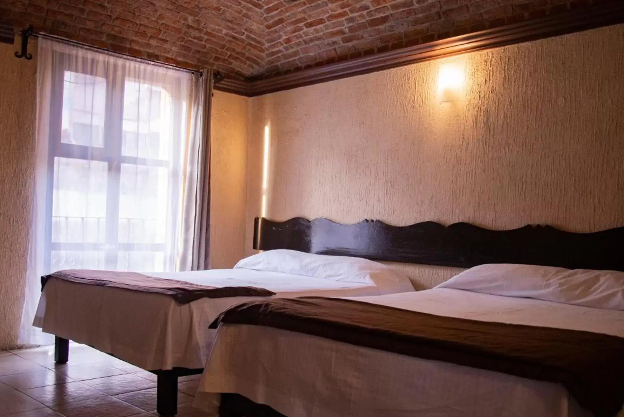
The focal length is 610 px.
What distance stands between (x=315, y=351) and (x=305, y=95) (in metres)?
3.57

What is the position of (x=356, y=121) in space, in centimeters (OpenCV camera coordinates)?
(36, -71, 504)

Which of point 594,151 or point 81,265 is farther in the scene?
point 81,265

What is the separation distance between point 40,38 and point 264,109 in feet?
7.05

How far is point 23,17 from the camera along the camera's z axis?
4322 mm

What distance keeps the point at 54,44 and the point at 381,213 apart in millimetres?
2805

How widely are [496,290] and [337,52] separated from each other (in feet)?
8.18

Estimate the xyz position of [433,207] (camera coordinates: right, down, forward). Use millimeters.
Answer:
(877, -9, 4481)

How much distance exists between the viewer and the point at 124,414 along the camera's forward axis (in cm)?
301

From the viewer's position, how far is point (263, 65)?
18.8 ft

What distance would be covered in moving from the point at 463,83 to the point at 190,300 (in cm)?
254

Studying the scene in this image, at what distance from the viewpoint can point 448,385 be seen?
1.88 m

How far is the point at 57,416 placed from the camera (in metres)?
2.91

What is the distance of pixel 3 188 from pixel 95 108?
0.95m

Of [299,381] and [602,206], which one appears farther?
[602,206]

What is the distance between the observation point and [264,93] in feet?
19.2

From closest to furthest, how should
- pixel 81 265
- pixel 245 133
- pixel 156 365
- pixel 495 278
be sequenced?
1. pixel 156 365
2. pixel 495 278
3. pixel 81 265
4. pixel 245 133

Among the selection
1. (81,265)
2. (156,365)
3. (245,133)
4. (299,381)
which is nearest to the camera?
(299,381)

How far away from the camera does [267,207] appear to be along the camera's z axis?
576cm

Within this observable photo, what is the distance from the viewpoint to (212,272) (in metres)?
4.65

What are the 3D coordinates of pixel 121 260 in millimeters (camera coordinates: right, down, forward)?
(-1564, 425, 4878)

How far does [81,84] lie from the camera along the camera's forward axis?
466 cm
